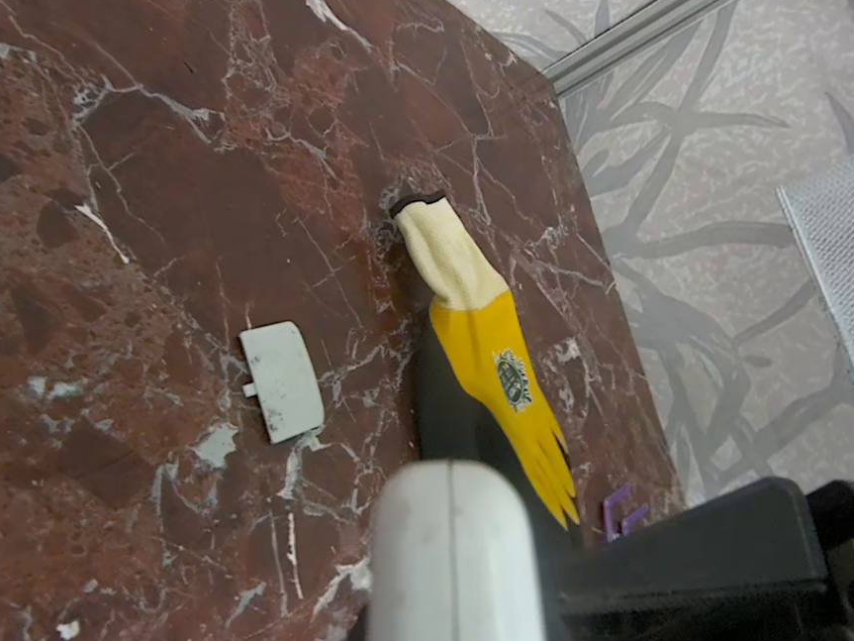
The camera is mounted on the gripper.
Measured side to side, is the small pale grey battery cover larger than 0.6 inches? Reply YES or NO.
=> YES
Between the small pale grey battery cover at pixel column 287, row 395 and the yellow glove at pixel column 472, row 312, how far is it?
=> 5.3 inches
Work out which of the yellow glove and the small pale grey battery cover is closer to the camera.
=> the small pale grey battery cover
